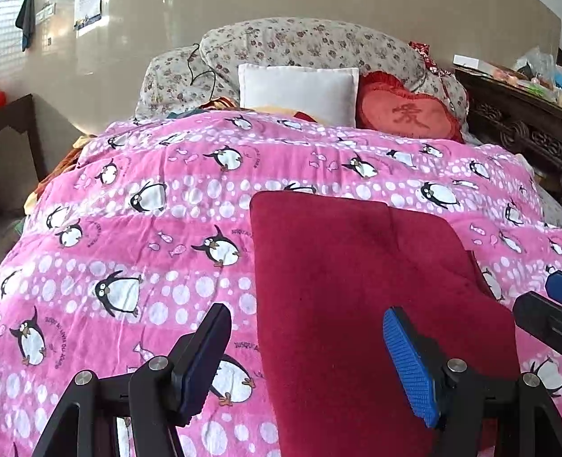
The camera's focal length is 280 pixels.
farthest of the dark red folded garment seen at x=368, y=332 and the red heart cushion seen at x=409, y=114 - The red heart cushion
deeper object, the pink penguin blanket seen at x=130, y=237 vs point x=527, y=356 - The pink penguin blanket seen at x=130, y=237
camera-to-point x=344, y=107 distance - 83.0 cm
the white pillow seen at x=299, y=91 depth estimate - 79.7 cm
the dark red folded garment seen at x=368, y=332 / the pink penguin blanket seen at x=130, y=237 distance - 26.1 cm
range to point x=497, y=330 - 12.0 cm
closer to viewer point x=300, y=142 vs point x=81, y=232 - Point x=81, y=232
